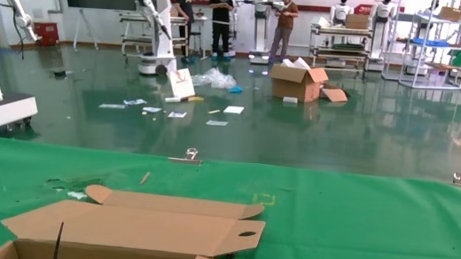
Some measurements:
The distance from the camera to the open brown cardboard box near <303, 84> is 4.28 m.
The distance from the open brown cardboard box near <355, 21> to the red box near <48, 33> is 5.24 m.
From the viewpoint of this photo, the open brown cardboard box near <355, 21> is 5.35 m away.
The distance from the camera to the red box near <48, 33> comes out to 5.97 m.
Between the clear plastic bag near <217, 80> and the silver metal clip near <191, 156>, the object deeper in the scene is the clear plastic bag.
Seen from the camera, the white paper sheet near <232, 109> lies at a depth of 3.92 m.
